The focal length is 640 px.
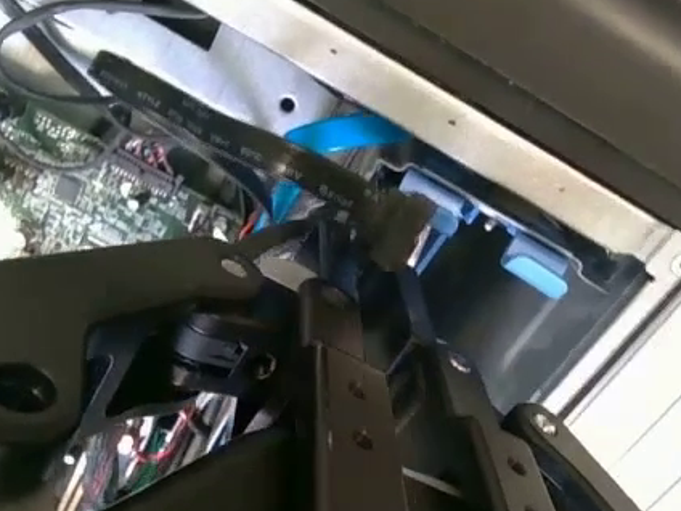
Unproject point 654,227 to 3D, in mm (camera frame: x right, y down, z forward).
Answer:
(70, -6, 142)

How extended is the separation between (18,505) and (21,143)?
282 mm

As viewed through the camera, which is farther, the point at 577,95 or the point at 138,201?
the point at 138,201

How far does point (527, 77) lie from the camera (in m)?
0.13

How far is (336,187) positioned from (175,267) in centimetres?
4.2

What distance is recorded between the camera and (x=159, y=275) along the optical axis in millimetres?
99

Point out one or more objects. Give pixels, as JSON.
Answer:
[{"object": "black wire plug", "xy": [399, 227]}]

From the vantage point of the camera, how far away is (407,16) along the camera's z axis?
0.13 metres

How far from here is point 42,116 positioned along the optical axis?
302 mm

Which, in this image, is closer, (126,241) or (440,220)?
(440,220)

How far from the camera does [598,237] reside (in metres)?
0.14

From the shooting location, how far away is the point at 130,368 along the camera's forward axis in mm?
99

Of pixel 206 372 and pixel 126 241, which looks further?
pixel 126 241

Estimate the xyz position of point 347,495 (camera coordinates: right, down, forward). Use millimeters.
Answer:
(1, 28, 72)

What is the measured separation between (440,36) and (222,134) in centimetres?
4.8

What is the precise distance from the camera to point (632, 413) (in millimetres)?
348

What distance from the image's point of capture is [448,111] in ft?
0.45

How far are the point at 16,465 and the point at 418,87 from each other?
103 millimetres
